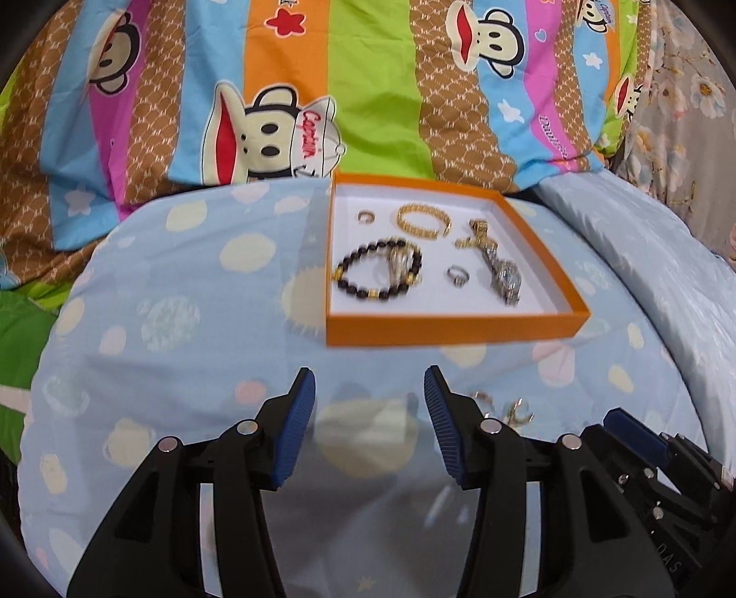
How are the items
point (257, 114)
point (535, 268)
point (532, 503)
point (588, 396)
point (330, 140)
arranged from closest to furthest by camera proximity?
point (532, 503)
point (588, 396)
point (535, 268)
point (257, 114)
point (330, 140)

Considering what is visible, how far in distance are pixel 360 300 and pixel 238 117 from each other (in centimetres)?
31.5

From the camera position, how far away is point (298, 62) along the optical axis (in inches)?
12.06

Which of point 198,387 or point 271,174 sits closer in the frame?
point 198,387

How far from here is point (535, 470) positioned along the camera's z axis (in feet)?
0.20

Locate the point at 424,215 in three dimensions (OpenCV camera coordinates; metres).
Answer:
(0.062, -0.090, 0.296)

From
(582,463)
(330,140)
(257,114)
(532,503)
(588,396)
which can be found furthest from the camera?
(330,140)

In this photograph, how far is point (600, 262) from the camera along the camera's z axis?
0.972 feet

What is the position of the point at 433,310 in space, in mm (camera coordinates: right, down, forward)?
(48, 9, 204)

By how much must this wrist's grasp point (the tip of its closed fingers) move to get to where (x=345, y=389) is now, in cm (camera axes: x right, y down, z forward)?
(-1.3, 1.7, 2.5)

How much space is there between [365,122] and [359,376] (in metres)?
0.37

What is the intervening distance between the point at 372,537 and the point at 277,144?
42.4 centimetres

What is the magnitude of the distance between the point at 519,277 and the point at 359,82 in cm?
36.1

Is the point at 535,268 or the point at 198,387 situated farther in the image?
the point at 535,268

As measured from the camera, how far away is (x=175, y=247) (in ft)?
0.73

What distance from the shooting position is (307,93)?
1.092ft

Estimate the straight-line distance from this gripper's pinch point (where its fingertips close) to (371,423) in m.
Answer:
0.03

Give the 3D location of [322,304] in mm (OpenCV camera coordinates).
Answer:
(-31, 4, 197)

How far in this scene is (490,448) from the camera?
2.64 inches

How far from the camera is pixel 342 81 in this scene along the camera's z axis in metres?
0.34

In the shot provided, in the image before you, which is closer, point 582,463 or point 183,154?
point 582,463

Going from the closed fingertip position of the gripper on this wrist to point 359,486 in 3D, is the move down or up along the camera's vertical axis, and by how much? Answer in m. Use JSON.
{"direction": "down", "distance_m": 0.058}

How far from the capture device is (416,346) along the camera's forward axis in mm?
179

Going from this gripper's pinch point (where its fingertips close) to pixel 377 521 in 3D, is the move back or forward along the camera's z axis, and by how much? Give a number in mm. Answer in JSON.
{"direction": "back", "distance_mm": 24}

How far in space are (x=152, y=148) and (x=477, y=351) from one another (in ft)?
1.66

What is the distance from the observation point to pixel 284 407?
8.8 centimetres

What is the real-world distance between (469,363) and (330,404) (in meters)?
0.09
